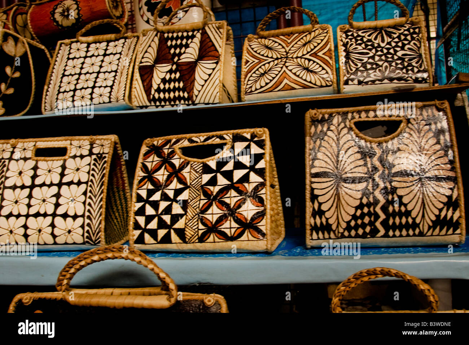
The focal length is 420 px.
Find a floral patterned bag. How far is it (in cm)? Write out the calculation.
Location: (383, 175)
Opposite edges: (307, 167), (462, 185)
Size in pixels = sqrt((462 - 307)^2 + (185 - 167)^2) = 156 px
True size: about 29.9 cm
Depth = focal length * true size / size in pixels = 420 * 29.9 / 156 = 80.5 cm
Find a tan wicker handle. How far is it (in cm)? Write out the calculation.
Location: (112, 298)
Opposite edges: (60, 273), (176, 288)
Size in pixels = sqrt((176 - 60)^2 + (288 - 273)^2) = 117 px
True size: about 18.7 cm
Depth = focal length * true size / size in pixels = 420 * 18.7 / 117 = 67.1 cm
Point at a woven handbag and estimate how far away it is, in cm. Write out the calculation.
Location: (115, 296)
Opposite edges: (15, 296), (223, 298)
Size in pixels = sqrt((223 - 15)^2 + (298 - 296)^2) = 208 px
True size: about 33.8 cm
Depth = focal length * true size / size in pixels = 420 * 33.8 / 208 = 68.2 cm
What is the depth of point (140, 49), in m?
1.02
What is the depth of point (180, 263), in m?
0.79
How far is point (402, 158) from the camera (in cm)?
80.4
